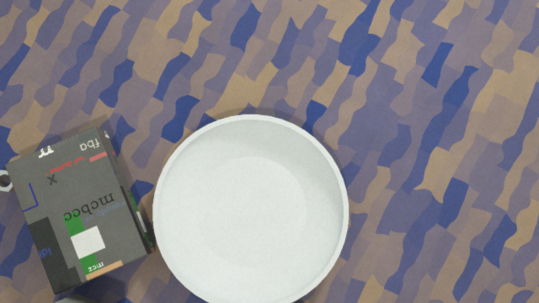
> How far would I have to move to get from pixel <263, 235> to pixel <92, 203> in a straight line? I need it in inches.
~6 inches.
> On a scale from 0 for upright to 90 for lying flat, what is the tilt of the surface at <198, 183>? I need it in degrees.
~68 deg.
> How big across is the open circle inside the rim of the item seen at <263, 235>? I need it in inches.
~7 inches.
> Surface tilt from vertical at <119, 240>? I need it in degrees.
~90 deg.
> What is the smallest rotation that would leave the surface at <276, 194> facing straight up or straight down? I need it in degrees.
~0 deg.
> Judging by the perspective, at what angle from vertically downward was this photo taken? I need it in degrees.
~6 deg.
